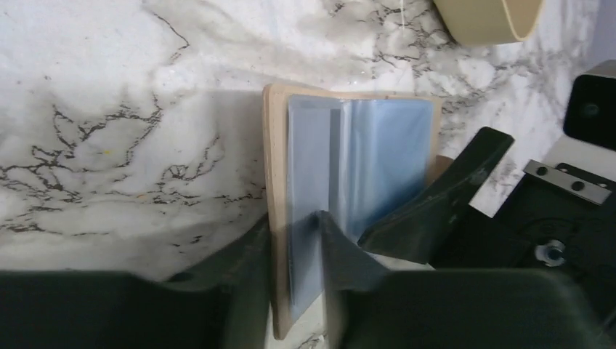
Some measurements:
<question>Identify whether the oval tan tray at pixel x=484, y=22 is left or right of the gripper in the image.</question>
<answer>right</answer>
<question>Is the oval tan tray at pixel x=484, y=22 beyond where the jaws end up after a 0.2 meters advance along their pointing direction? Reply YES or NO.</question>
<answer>NO</answer>
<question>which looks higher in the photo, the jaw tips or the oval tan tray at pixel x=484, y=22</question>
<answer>the oval tan tray at pixel x=484, y=22</answer>
